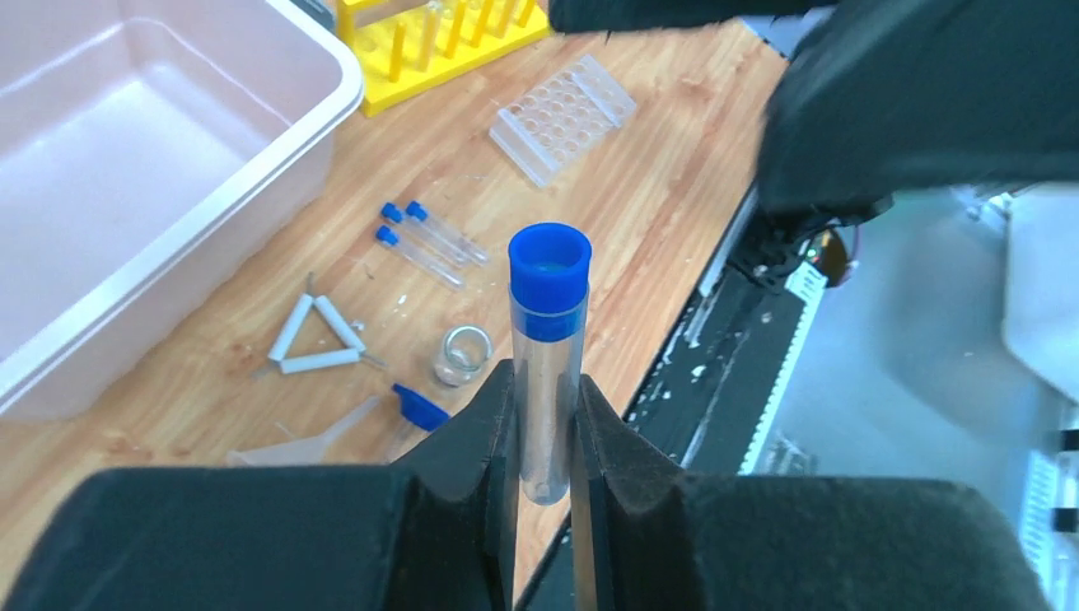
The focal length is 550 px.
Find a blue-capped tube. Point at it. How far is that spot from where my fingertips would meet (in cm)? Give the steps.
Where the fingertips would meet: at (546, 379), depth ≈ 14.9 cm
Blue-capped tube: at (549, 245), depth ≈ 8.5 cm
Forward = object depth - fingertip depth = 8.5 - 14.9 = -6.4 cm
Right of the fingertips ≈ 0.1 cm
Down from the fingertips ≈ -2.9 cm
Total distance = sqrt(forward^2 + right^2 + down^2) = sqrt((-6.4)^2 + 0.1^2 + (-2.9)^2) = 7.0 cm
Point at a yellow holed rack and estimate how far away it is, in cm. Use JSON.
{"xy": [417, 47], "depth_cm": 51.6}
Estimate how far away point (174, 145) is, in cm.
42.3
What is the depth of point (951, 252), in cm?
72.0
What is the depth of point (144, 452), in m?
0.360
